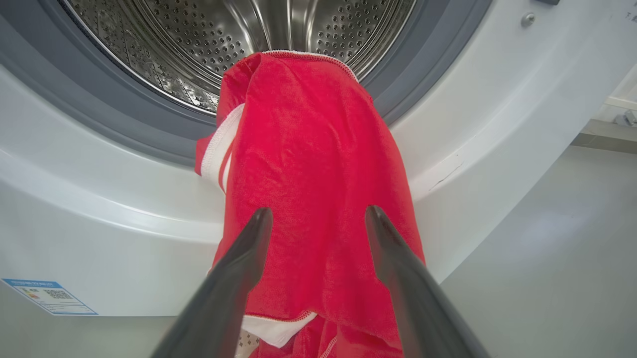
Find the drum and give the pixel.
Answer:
[199, 40]

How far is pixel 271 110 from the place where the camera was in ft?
0.642

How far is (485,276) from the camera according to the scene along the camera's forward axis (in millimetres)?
565

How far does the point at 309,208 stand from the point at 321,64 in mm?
115

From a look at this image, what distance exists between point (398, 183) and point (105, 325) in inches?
20.35

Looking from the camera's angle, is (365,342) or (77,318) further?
(77,318)

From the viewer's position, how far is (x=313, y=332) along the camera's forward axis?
28.0 cm

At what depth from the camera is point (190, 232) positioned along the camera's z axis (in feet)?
0.834

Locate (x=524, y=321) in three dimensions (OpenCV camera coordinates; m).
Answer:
(0.425, 0.273, 0.491)

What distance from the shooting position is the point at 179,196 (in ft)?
0.774

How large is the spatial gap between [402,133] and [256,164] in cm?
12.9

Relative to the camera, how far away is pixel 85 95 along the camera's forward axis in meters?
0.169

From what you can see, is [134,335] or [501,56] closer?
[501,56]

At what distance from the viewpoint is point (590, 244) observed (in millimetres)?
696

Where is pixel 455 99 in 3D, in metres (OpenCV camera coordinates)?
(0.110, -0.076, 0.197)

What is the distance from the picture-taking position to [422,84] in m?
0.183

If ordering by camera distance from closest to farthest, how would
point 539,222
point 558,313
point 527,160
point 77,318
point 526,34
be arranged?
point 526,34, point 527,160, point 77,318, point 558,313, point 539,222

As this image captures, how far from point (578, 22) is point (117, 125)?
13.70 inches
